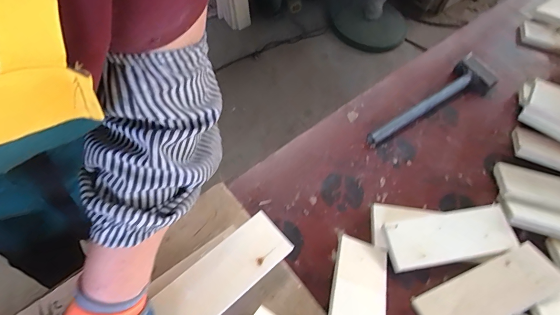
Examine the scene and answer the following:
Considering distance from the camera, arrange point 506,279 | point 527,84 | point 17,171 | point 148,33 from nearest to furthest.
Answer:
point 148,33
point 17,171
point 506,279
point 527,84

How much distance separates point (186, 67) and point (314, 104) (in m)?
1.365

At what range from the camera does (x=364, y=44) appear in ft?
5.766

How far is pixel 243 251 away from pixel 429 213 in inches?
11.61

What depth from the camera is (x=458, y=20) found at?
1734 mm

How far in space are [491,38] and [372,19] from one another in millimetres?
1108

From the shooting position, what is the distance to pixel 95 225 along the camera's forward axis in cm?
32.4

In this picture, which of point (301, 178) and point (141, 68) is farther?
point (301, 178)

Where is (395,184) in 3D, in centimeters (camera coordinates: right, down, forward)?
(19.6, 4.6, 58.3)

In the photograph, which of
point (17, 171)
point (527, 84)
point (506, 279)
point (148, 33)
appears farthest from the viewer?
point (527, 84)

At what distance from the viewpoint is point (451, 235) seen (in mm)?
520

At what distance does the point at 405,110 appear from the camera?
0.632 metres

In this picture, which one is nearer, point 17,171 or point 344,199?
point 17,171

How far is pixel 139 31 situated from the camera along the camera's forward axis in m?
0.212

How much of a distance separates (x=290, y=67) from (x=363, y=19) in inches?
18.92

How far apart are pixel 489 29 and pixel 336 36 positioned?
3.392 feet

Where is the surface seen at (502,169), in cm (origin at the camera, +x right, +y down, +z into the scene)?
(37.5, 2.0, 58.0)

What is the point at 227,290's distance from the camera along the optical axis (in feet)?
1.429

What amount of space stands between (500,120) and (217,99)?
22.72 inches

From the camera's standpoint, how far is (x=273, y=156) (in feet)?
1.968

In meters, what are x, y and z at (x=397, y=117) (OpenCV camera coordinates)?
(0.210, -0.071, 0.615)

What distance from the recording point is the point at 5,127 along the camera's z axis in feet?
0.592

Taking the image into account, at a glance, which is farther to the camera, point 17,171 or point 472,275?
point 472,275
